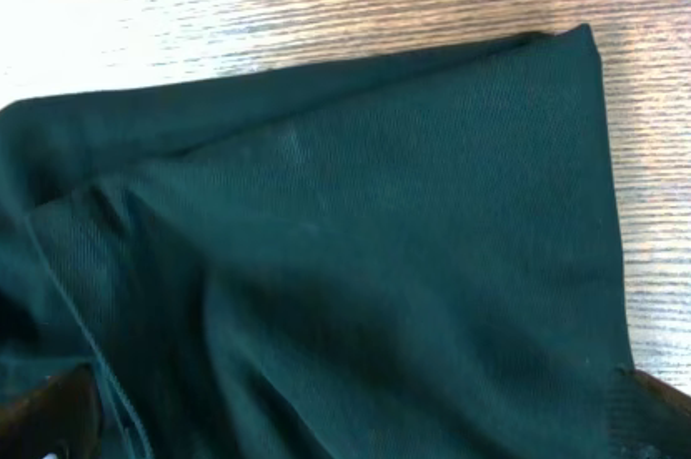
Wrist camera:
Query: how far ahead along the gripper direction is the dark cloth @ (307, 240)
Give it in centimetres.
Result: Around 8.5 cm to go.
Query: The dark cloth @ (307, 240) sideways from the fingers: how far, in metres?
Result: It comes to 0.019 m left.
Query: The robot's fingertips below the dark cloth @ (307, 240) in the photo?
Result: Yes.
